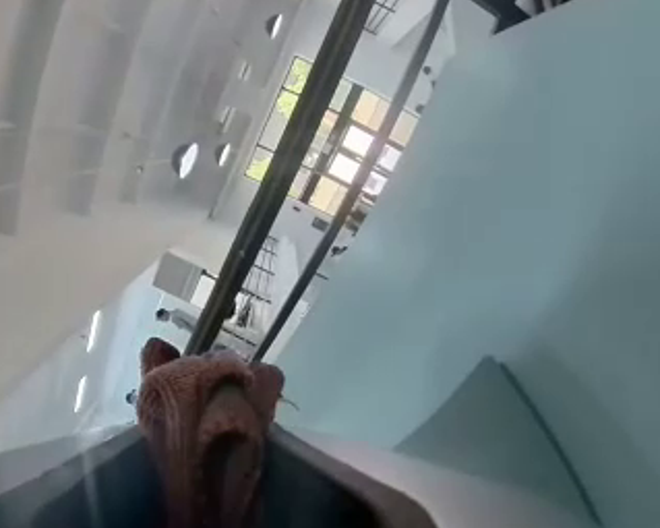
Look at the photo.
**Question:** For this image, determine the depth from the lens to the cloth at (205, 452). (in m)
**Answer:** 0.074 m or so.

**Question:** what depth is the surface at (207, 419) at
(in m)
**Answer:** That's 0.077 m.

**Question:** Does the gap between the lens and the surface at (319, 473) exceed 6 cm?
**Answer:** yes

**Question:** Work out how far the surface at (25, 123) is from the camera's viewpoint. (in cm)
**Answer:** 206.1 cm, roughly.

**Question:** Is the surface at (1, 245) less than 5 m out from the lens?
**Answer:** yes

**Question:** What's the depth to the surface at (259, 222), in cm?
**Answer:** Somewhere near 85.9 cm.

